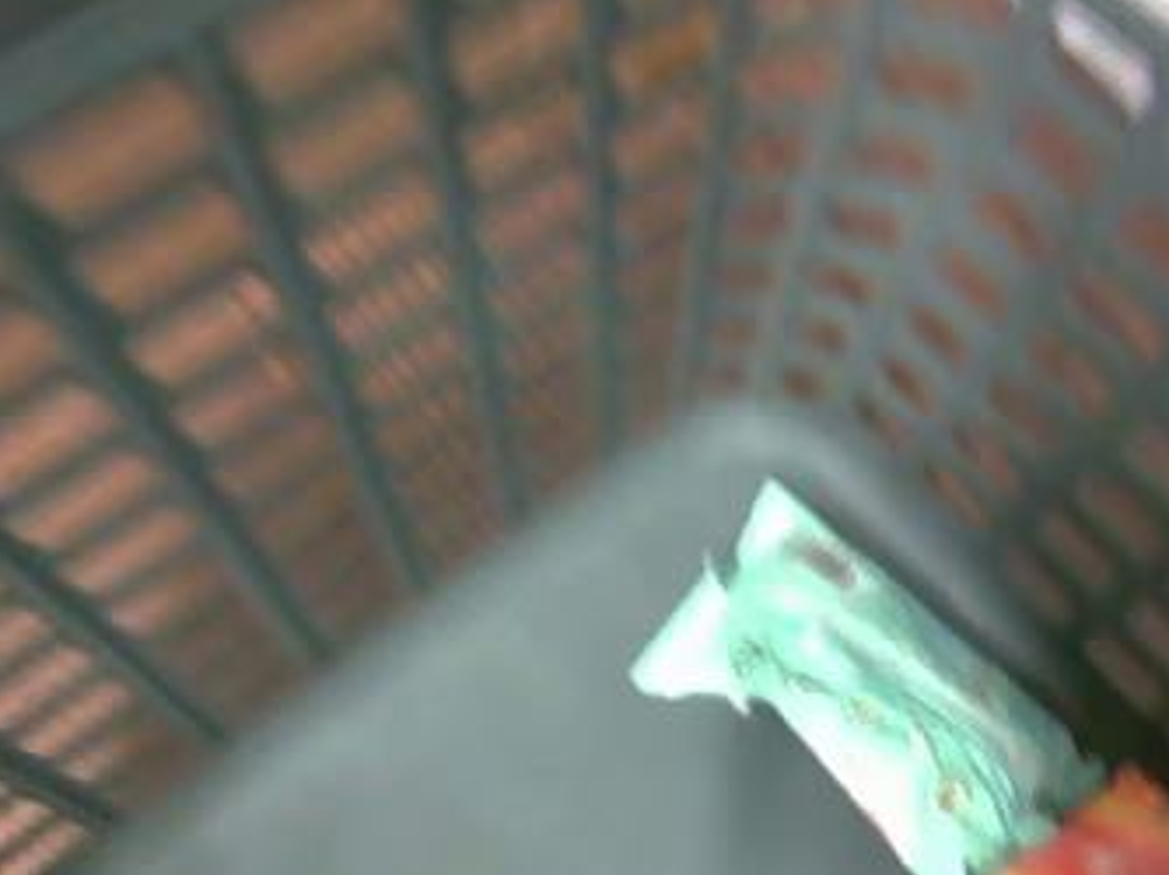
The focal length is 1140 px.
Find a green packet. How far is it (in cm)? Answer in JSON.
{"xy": [806, 635], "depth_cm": 31.6}
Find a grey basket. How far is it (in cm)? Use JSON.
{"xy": [12, 386], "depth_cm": 18.2}
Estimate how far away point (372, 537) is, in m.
0.292
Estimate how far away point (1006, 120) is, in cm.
23.8
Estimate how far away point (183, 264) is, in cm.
18.5
